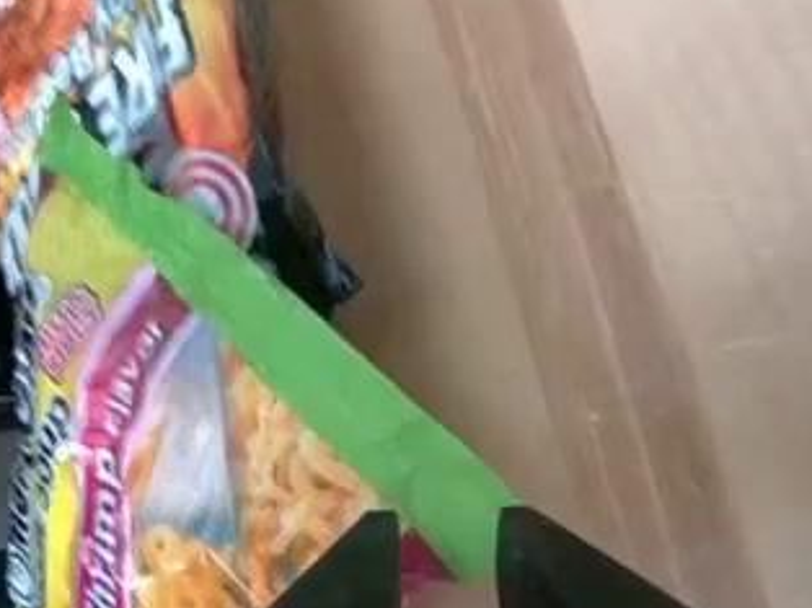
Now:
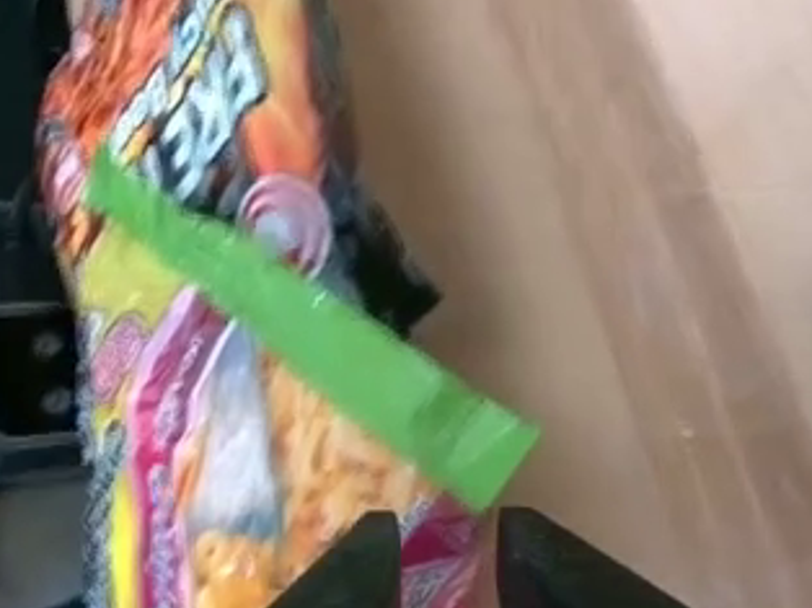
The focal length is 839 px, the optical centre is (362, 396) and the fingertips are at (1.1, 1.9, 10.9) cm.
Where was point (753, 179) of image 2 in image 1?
[662, 178]
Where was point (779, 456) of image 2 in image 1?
[677, 447]
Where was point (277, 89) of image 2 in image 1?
[205, 60]
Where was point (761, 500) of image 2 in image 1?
[659, 486]
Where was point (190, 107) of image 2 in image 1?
[115, 72]
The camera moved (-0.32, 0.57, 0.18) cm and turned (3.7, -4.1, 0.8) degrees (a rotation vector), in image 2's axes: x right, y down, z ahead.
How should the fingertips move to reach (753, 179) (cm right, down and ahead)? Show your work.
Match in image 1: (662, 178)
Lens distortion: small
Corrected for the turn = (662, 178) rotated by (-3.7, 4.1, -0.8) degrees = (724, 225)
Shift in y = 225 - 179 = 46 px
Pixels from centre = 225 - 396 = -171 px
Depth = (focal length * move down - pixels from centre * move ahead) / shift = (839 * 0.57 - (-171) * 0.18) / 46 = (478.23 - (-30.78)) / 46 = 509.01 / 46 = 11.1 cm
Right of the camera = (x - centre x) * depth / focal length = (753 - 362) * 11.1 / 839 = 5.2 cm
Down from the camera = (y - centre y) * depth / focal length = (179 - 396) * 11.1 / 839 = -2.9 cm
From the fingertips = (right, down, depth) - fingertips = (5.2, -2.9, 11.1) - (1.1, 1.9, 10.9) = (4.1, -4.8, 0.2) cm
If I closed now, would that point be between the fingertips? no
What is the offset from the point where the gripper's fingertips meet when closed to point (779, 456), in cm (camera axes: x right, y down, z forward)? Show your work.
Match in image 1: (677, 447)
Lens distortion: small
Corrected for the turn = (677, 447) rotated by (-3.7, 4.1, -0.8) degrees = (751, 499)
Shift in y = 499 - 456 = 43 px
Pixels from centre = 499 - 396 = 103 px
Depth = (focal length * move down - pixels from centre * move ahead) / shift = (839 * 0.57 - 103 * 0.18) / 43 = (478.23 - 18.54) / 43 = 459.69 / 43 = 10.7 cm
Right of the camera = (x - centre x) * depth / focal length = (779 - 362) * 10.7 / 839 = 5.3 cm
Down from the camera = (y - centre y) * depth / focal length = (456 - 396) * 10.7 / 839 = 0.8 cm
From the fingertips = (right, down, depth) - fingertips = (5.3, 0.8, 10.7) - (1.1, 1.9, 10.9) = (4.2, -1.1, -0.2) cm
If I closed now, would that point be between the fingertips? maybe
